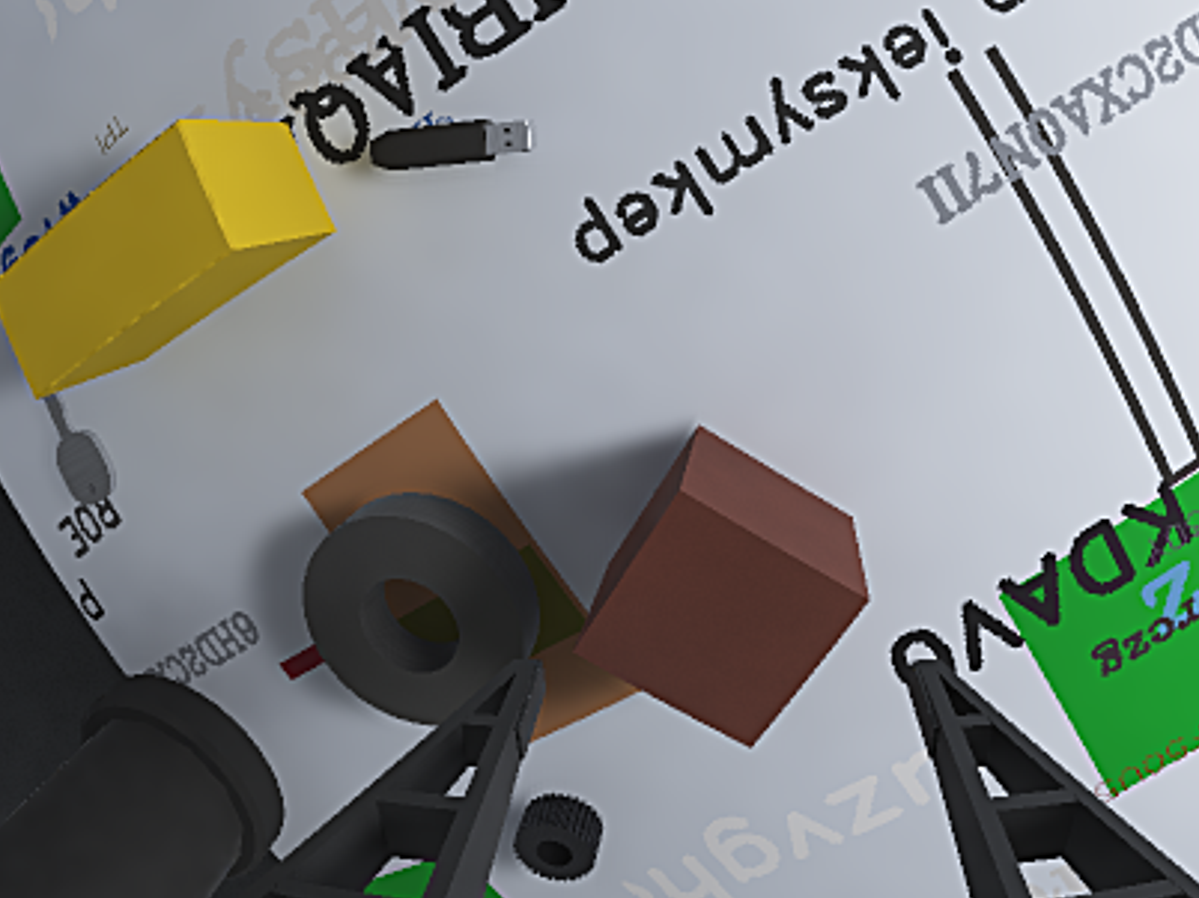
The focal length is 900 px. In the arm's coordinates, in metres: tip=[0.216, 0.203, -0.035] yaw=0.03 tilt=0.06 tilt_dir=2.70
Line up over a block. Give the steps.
Block: pixel (726, 592)
Where the gripper would land: (738, 558)
Offset right in the image ~ -0.002 m
Offset up in the image ~ -0.009 m
Image right, in the arm's axes = (cos(yaw), sin(yaw)) = (cos(0.03), sin(0.03)) = (1.000, 0.030)
Image up, in the arm's axes = (-sin(yaw), cos(yaw)) = (-0.030, 1.000)
Move = offset right * image right + offset up * image up = -0.002 * (1.000, 0.030) + (-0.009) * (-0.030, 1.000) = (-0.002, -0.009) m
Goal = tip + move = (0.216, 0.203) + (-0.002, -0.009) = (0.214, 0.194) m
Distance to move = sqrt((-0.002)**2 + (-0.009)**2) = 0.009 m
Already lined up (within 0.02 m)? 0.009 < 0.02, so yes
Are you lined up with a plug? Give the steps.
Plug: pixel (451, 144)
Where the gripper would land: (738, 558)
Offset right in the image ~ -0.077 m
Offset up in the image ~ 0.092 m
Image right, in the arm's axes = (cos(yaw), sin(yaw)) = (cos(0.03), sin(0.03)) = (1.000, 0.030)
Image up, in the arm's axes = (-sin(yaw), cos(yaw)) = (-0.030, 1.000)
Move = offset right * image right + offset up * image up = -0.077 * (1.000, 0.030) + 0.092 * (-0.030, 1.000) = (-0.080, 0.090) m
Goal = tip + move = (0.216, 0.203) + (-0.080, 0.090) = (0.136, 0.293) m
Distance to move = sqrt((-0.080)**2 + 0.090**2) = 0.120 m
Lined up (within 0.02 m)? 0.120 >= 0.02, so no
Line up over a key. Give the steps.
Key: pixel (82, 457)
Where the gripper would land: (738, 558)
Offset right in the image ~ -0.232 m
Offset up in the image ~ -0.005 m (measured parallel to the ground, though from here the point appears above the landing spot)
Image right, in the arm's axes = (cos(yaw), sin(yaw)) = (cos(0.03), sin(0.03)) = (1.000, 0.030)
Image up, in the arm's axes = (-sin(yaw), cos(yaw)) = (-0.030, 1.000)
Move = offset right * image right + offset up * image up = -0.232 * (1.000, 0.030) + (-0.005) * (-0.030, 1.000) = (-0.232, -0.012) m
Goal = tip + move = (0.216, 0.203) + (-0.232, -0.012) = (-0.016, 0.191) m
Distance to move = sqrt((-0.232)**2 + (-0.012)**2) = 0.232 m
Already lined up (within 0.02 m)? 0.232 >= 0.02, so no
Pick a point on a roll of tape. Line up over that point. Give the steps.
Roll of tape: pixel (442, 562)
Where the gripper would land: (738, 558)
Offset right in the image ~ -0.084 m
Offset up in the image ~ -0.021 m
Image right, in the arm's axes = (cos(yaw), sin(yaw)) = (cos(0.03), sin(0.03)) = (1.000, 0.030)
Image up, in the arm's axes = (-sin(yaw), cos(yaw)) = (-0.030, 1.000)
Move = offset right * image right + offset up * image up = -0.084 * (1.000, 0.030) + (-0.021) * (-0.030, 1.000) = (-0.083, -0.024) m
Goal = tip + move = (0.216, 0.203) + (-0.083, -0.024) = (0.133, 0.179) m
Distance to move = sqrt((-0.083)**2 + (-0.024)**2) = 0.086 m
Already lined up (within 0.02 m)? 0.086 >= 0.02, so no
